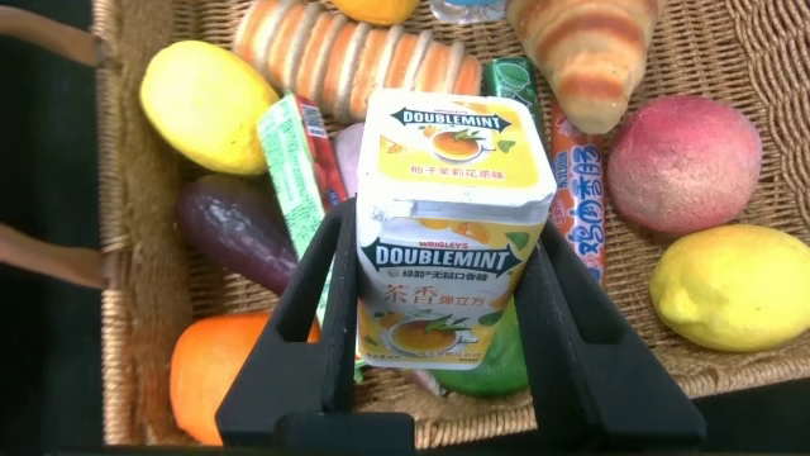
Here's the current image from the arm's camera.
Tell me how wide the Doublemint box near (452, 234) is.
Roughly 5 centimetres
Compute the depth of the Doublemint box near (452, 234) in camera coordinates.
Roughly 10 centimetres
